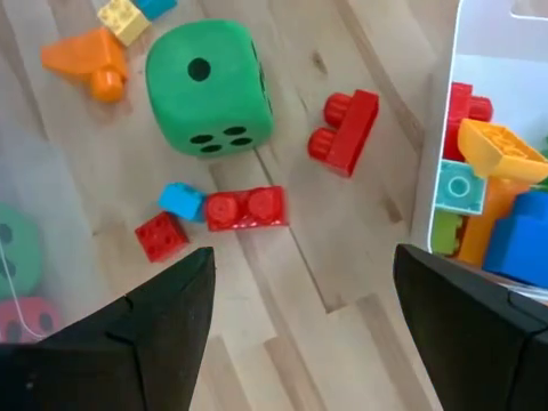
If the small red block at pixel (161,235) were slid straight up to the top edge of the photo, would it still be in the right half? -> no
If a cloth were dragged sideways across the view toward the right, which would be the final one it met, the small red block at pixel (161,235) or the red two-stud block at pixel (246,210)? -> the red two-stud block
